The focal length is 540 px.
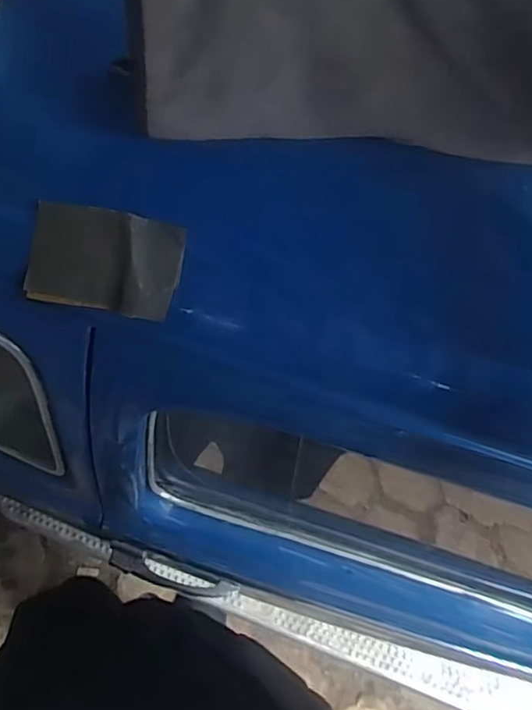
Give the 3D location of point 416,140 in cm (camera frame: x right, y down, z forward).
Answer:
(9.3, -13.5, 33.2)

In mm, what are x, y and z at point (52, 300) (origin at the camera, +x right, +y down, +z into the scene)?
(-152, -40, 370)

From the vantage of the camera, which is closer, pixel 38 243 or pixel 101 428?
pixel 38 243

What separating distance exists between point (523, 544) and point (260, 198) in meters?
1.725

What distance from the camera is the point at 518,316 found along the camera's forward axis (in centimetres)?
37.1

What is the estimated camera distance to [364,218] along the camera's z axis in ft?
1.226

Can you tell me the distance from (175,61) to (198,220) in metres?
0.111

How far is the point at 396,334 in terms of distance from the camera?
0.380 meters

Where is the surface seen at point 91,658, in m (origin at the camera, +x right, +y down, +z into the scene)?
(-0.223, 0.371, 0.728)

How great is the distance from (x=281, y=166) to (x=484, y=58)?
0.137m

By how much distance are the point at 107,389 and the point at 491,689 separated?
124.6cm

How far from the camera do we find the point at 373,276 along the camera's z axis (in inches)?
14.98

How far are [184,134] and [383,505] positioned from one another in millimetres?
1590

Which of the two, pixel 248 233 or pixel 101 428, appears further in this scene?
pixel 101 428

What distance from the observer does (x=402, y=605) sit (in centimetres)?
75.1

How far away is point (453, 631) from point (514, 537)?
1.160 metres

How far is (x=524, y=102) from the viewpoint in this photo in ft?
1.032

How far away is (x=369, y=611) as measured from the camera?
76.6 cm

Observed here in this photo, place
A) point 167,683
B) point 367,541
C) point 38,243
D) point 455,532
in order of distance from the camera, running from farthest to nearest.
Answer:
point 455,532 → point 367,541 → point 167,683 → point 38,243

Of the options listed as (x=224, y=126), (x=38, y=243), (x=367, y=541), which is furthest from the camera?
(x=367, y=541)

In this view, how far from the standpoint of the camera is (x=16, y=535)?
1.449m

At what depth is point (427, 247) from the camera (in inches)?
14.64

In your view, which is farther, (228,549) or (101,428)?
(228,549)
